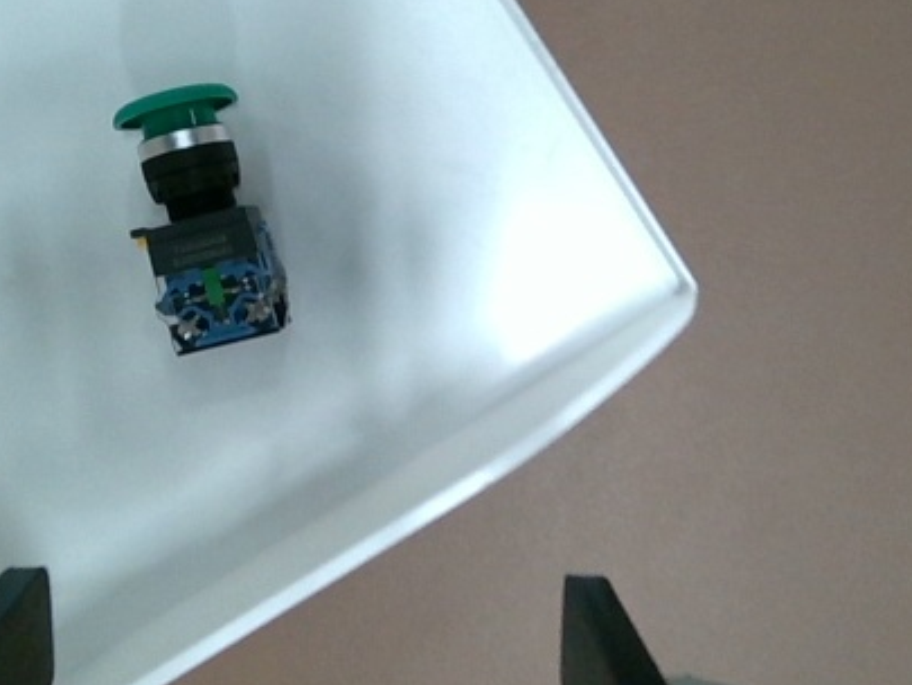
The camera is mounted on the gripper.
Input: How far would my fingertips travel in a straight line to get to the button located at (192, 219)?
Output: That's about 137 millimetres.
